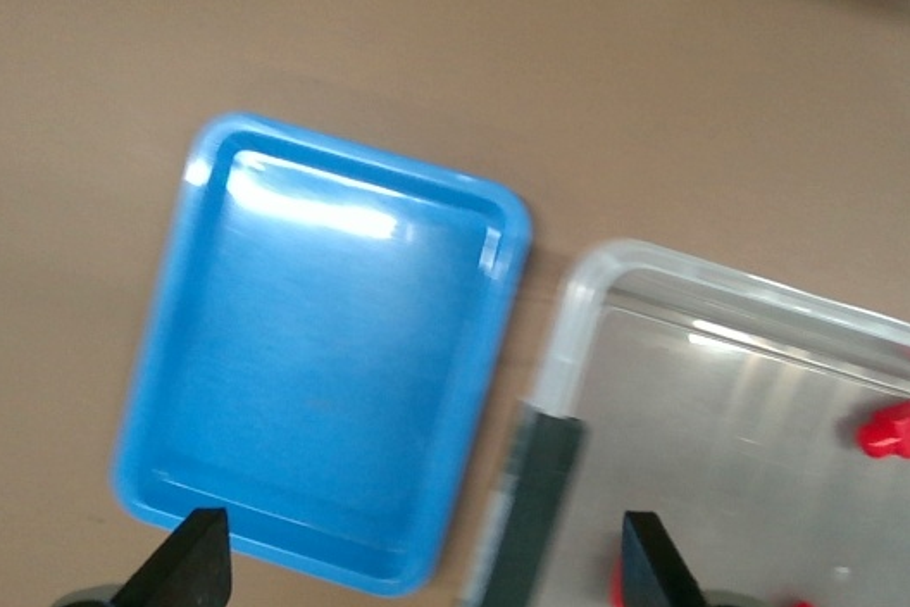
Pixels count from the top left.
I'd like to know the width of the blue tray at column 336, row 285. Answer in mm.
Approximately 268 mm

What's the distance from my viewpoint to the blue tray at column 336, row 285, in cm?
Approximately 53.9 cm

